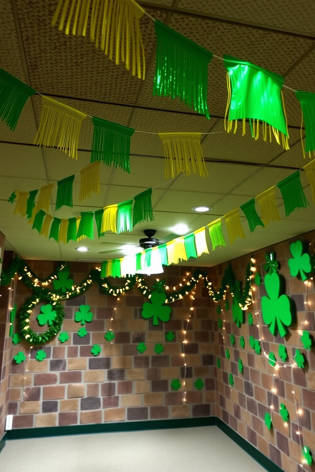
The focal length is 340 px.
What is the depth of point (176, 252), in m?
2.174
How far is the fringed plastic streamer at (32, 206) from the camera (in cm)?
165.5
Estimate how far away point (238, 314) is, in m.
3.969
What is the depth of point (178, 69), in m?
0.692
